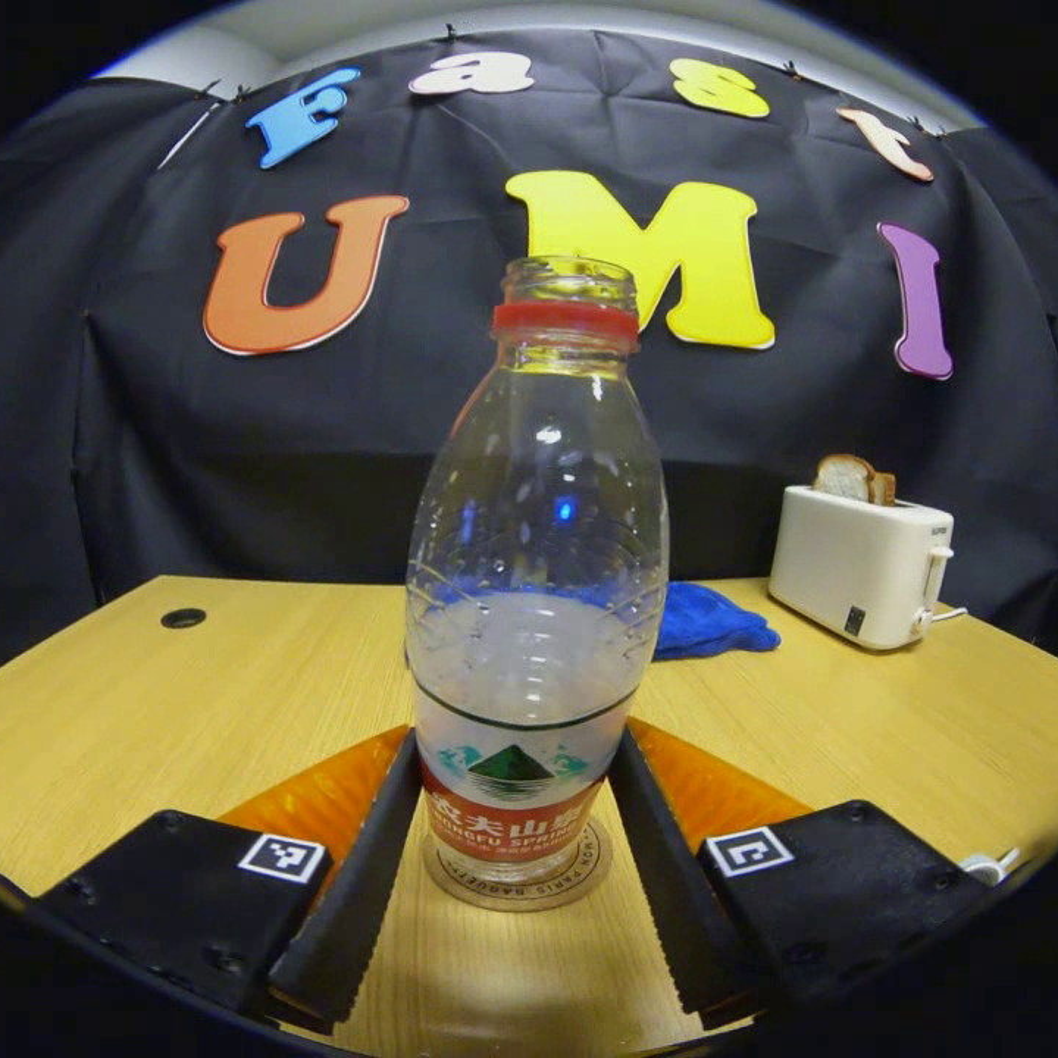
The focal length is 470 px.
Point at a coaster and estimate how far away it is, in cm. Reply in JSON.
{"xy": [572, 883], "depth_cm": 13.7}
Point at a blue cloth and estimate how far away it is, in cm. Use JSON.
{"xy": [709, 629], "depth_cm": 37.7}
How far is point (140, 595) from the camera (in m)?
0.424
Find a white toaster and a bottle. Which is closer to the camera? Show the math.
White toaster: at (858, 560), depth ≈ 35.8 cm
Bottle: at (540, 526), depth ≈ 8.6 cm
Comparison: 8.6 < 35.8
Answer: bottle
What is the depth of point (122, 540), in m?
0.508
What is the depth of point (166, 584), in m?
0.473
